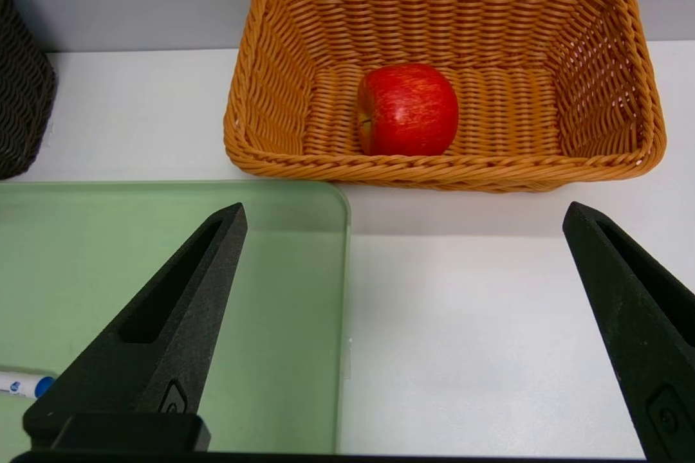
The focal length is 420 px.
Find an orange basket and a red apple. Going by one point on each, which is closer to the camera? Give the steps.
Orange basket: at (542, 60), depth ~ 38.0 cm
Red apple: at (408, 103), depth ~ 28.9 cm
Depths: 28.9 < 38.0
Closer: red apple
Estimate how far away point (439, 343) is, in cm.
31.4
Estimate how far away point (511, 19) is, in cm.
35.9
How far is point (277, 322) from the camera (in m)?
0.326
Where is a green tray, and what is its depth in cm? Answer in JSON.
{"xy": [62, 245], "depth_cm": 36.3}
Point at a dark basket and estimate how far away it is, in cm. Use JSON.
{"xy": [2, 68], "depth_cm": 35.3}
